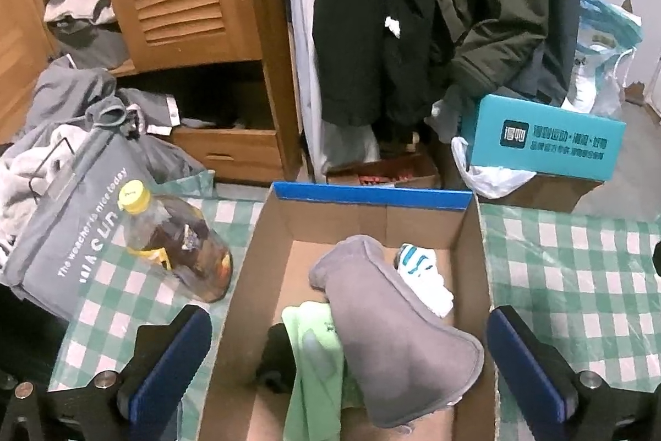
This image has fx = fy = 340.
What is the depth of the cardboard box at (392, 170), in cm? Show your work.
Real size ≈ 26.9 cm
Edges: (336, 170), (437, 170)
Apparent size = 437 − 336 = 101 px
Depth = focal length × real size ÷ apparent size = 340 × 26.9 ÷ 101 = 90.6 cm
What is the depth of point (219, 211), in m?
0.480
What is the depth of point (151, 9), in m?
0.579
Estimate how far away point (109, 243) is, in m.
0.448
